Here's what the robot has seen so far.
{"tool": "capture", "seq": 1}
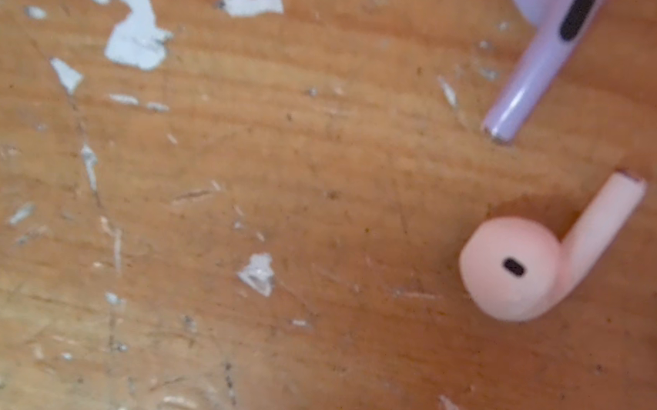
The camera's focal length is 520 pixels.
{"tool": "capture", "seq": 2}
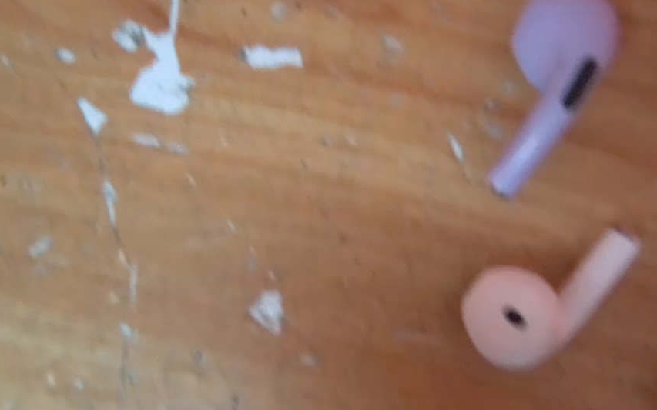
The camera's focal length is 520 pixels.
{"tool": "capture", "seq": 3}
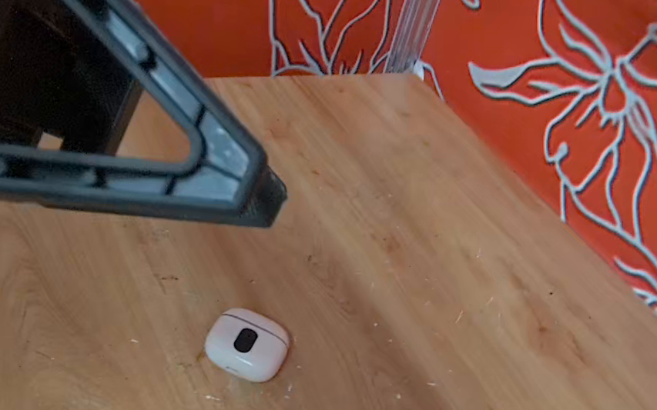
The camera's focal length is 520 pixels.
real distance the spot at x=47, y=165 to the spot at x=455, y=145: 59.8 cm
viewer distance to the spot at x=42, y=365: 33.0 cm
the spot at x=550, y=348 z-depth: 44.1 cm
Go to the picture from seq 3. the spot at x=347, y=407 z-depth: 35.3 cm
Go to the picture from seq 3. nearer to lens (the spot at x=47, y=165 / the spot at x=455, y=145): the spot at x=47, y=165
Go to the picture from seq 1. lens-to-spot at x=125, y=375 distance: 9.6 cm
